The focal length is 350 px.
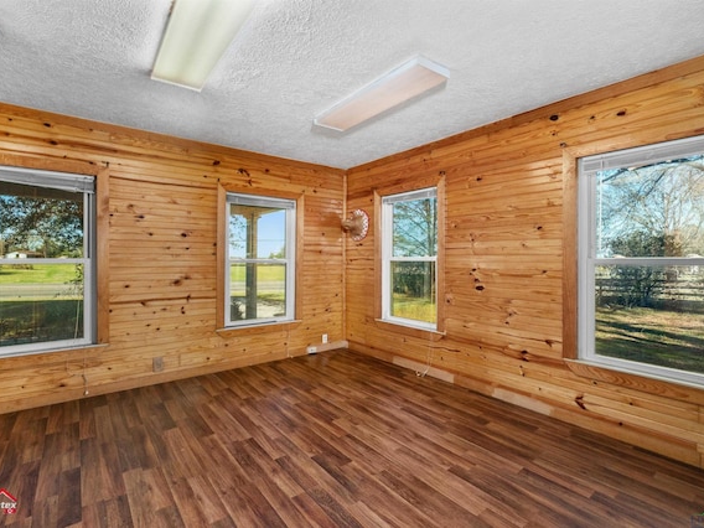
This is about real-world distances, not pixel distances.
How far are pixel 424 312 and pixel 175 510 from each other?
3024mm

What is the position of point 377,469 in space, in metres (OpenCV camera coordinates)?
(0.16, 1.25, 2.13)

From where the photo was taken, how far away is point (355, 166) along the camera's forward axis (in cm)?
487

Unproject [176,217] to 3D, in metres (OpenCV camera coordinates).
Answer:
(-1.87, -0.49, 3.70)

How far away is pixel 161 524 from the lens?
1671 millimetres

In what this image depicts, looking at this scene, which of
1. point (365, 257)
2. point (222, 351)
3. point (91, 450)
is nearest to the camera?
point (91, 450)

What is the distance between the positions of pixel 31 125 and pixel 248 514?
3.56 m

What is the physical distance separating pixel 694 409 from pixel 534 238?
59.1 inches

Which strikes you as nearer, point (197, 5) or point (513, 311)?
point (197, 5)

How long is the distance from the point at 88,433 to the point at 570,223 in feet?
13.1

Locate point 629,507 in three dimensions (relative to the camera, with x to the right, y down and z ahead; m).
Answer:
(1.44, 1.27, 1.81)

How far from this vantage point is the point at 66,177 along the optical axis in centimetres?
318

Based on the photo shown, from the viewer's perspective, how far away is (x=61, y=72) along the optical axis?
7.84 ft

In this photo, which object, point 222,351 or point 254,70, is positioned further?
point 222,351

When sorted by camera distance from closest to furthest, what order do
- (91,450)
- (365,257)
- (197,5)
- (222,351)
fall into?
(197,5) < (91,450) < (222,351) < (365,257)

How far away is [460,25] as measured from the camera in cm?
190

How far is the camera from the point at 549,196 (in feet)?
9.46

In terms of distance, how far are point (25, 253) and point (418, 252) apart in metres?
3.84

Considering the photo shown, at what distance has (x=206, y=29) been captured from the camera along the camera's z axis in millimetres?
1878

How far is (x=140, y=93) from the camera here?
2694 mm

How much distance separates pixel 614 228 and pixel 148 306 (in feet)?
13.8

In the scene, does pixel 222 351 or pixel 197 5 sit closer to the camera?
pixel 197 5

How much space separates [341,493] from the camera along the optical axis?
1904 millimetres
